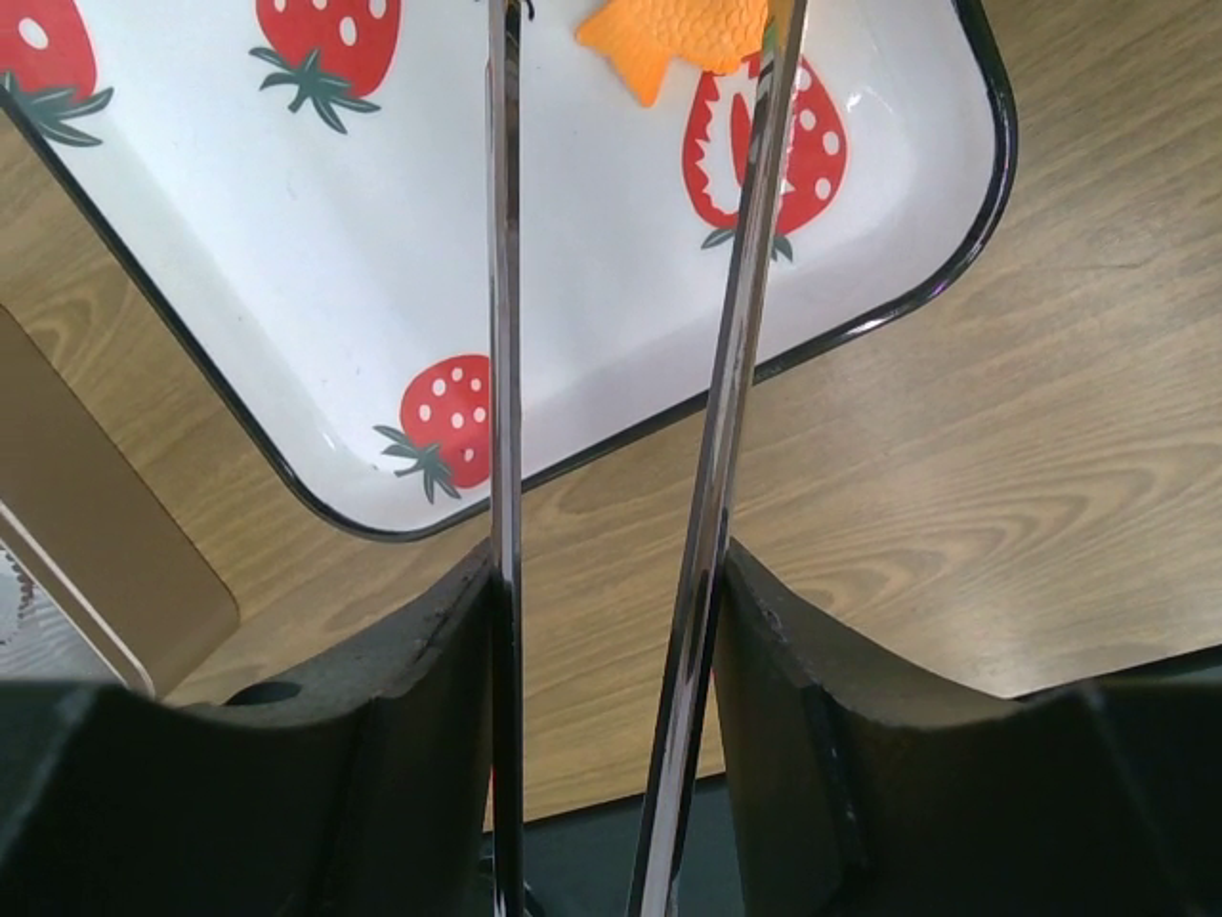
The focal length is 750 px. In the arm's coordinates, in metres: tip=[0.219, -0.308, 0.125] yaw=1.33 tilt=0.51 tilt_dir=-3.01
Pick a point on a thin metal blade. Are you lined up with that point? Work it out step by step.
Thin metal blade: at (690, 658)
Spot straight below the gripper: (673, 401)
Gap right in the image ≈ 0.019 m
Gap up in the image ≈ -0.003 m
Image right, in the arm's axes = (cos(yaw), sin(yaw)) = (cos(1.33), sin(1.33)) = (0.238, 0.971)
Image up, in the arm's axes = (-sin(yaw), cos(yaw)) = (-0.971, 0.238)
Move = gap right * image right + gap up * image up = 0.019 * (0.238, 0.971) + (-0.003) * (-0.971, 0.238) = (0.007, 0.018) m
Target = tip + move = (0.219, -0.308) + (0.007, 0.018) = (0.226, -0.290) m
Distance to move = sqrt(0.007^2 + 0.018^2) = 0.019 m
Lined up (within 0.02 m)? 0.019 < 0.02, so yes
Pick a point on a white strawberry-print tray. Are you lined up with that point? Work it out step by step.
White strawberry-print tray: at (273, 157)
Spot straight below the gripper: (673, 401)
Gap right in the image ≈ -0.136 m
Gap up in the image ≈ 0.073 m
Image right, in the arm's axes = (cos(yaw), sin(yaw)) = (cos(1.33), sin(1.33)) = (0.238, 0.971)
Image up, in the arm's axes = (-sin(yaw), cos(yaw)) = (-0.971, 0.238)
Move = gap right * image right + gap up * image up = -0.136 * (0.238, 0.971) + 0.073 * (-0.971, 0.238) = (-0.103, -0.115) m
Target = tip + move = (0.219, -0.308) + (-0.103, -0.115) = (0.116, -0.423) m
Distance to move = sqrt((-0.103)^2 + (-0.115)^2) = 0.154 m
Lined up (within 0.02 m)? 0.154 >= 0.02, so no
